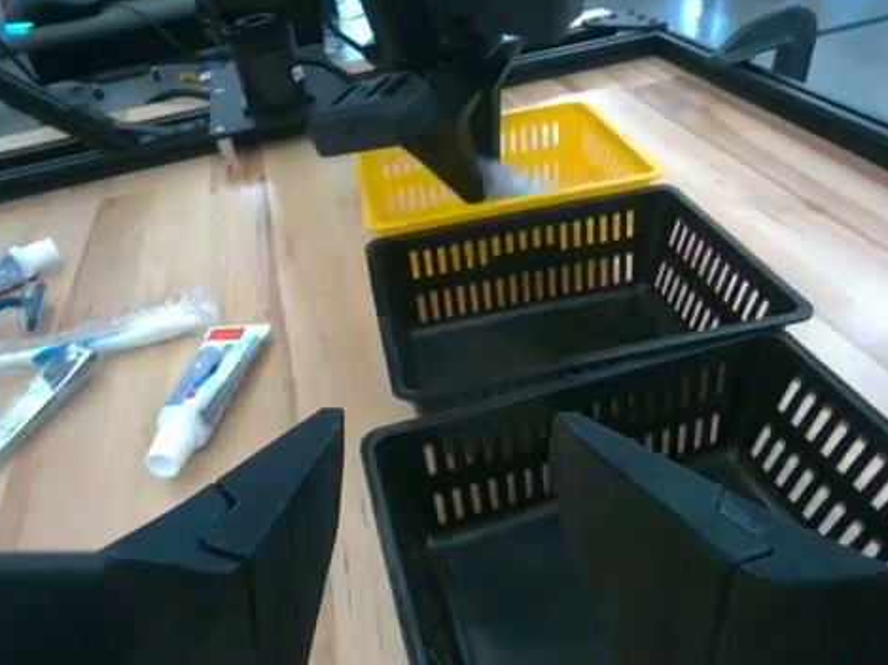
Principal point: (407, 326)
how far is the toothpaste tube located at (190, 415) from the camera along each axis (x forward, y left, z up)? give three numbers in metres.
[0.274, 0.094, -0.039]

